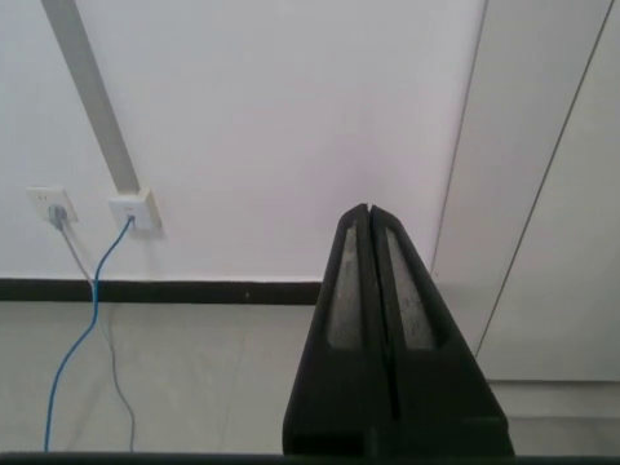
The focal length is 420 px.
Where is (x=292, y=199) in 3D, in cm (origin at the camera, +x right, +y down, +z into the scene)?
(-2.7, -5.3, 67.5)

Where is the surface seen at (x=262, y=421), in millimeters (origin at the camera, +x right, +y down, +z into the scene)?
(-75, 301, 672)

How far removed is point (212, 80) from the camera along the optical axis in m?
0.566

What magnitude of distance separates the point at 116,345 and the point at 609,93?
2.624 ft

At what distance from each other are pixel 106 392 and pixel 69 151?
39.3cm

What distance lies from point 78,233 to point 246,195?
302 millimetres

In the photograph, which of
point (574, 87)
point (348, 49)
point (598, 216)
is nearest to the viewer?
point (574, 87)

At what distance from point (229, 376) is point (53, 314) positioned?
36.9 centimetres

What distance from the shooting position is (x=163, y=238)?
732 millimetres

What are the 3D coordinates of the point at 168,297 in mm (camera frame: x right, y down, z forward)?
(-266, 123, 809)

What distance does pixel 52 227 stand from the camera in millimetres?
726

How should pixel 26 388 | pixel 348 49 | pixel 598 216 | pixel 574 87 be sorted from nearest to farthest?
pixel 574 87, pixel 598 216, pixel 348 49, pixel 26 388

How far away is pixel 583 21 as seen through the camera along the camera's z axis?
0.956 feet

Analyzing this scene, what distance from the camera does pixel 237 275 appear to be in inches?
30.72

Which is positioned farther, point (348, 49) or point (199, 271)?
point (199, 271)

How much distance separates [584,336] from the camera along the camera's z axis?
53.0cm

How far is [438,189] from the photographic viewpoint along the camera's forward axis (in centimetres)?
65.0

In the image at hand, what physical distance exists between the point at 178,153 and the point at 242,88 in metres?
0.141

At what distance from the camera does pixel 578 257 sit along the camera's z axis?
0.431m

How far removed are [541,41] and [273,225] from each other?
467mm

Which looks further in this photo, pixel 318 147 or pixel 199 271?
pixel 199 271

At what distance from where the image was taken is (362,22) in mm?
516
